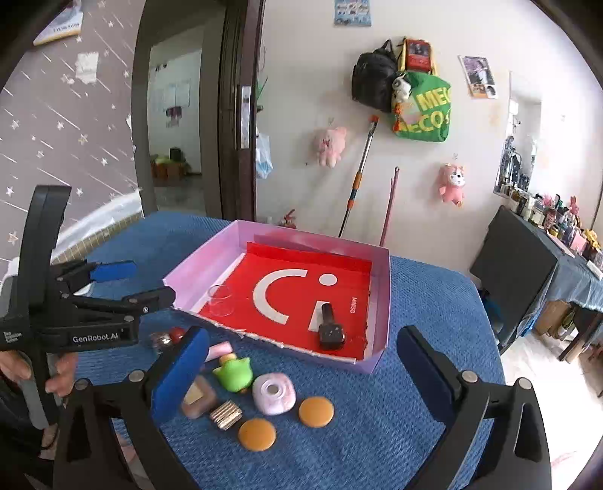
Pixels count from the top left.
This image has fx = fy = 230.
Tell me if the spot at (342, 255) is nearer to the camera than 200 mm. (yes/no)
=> no
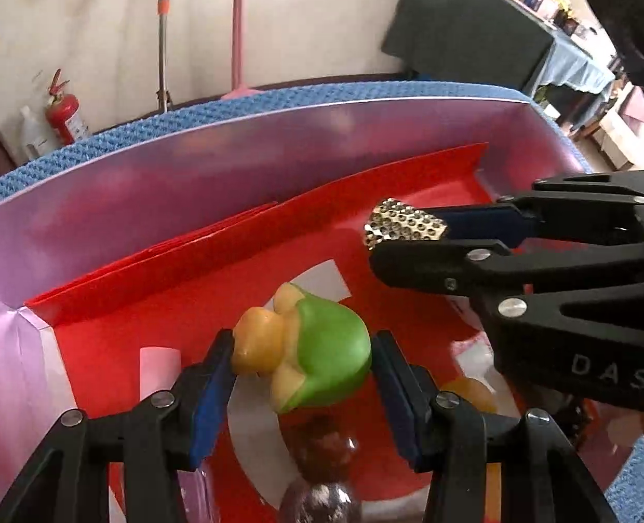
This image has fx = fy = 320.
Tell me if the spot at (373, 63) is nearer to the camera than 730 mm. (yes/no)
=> no
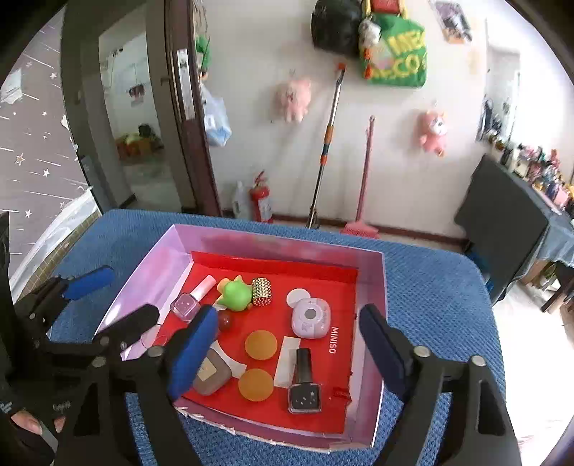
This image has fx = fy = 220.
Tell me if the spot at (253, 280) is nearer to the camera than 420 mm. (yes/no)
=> yes
